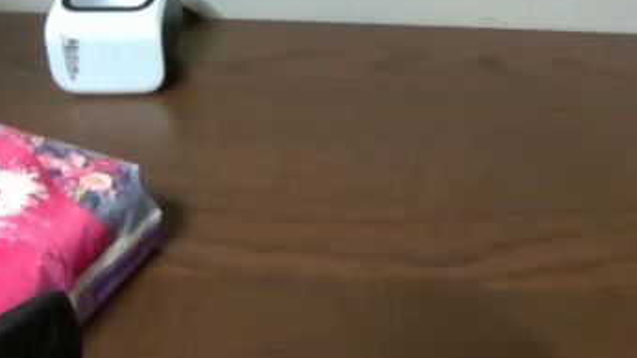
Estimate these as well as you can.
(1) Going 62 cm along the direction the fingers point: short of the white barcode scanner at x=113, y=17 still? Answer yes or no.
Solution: no
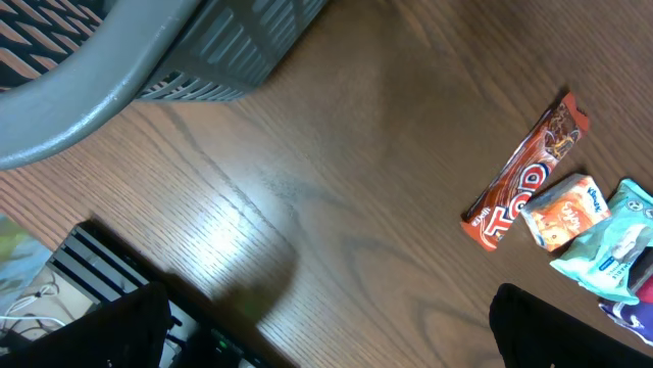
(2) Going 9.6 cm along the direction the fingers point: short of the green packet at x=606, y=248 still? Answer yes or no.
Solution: yes
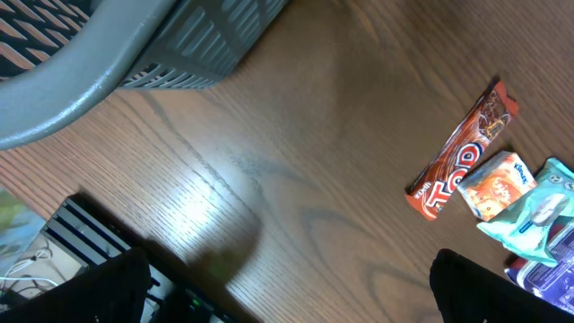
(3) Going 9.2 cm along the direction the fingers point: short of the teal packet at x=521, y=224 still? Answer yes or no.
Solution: yes
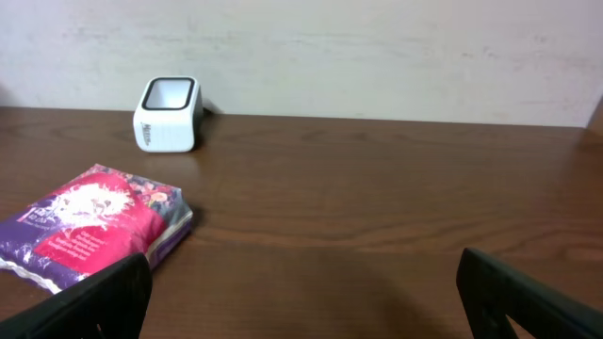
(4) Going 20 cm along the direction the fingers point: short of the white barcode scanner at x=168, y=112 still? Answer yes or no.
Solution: yes
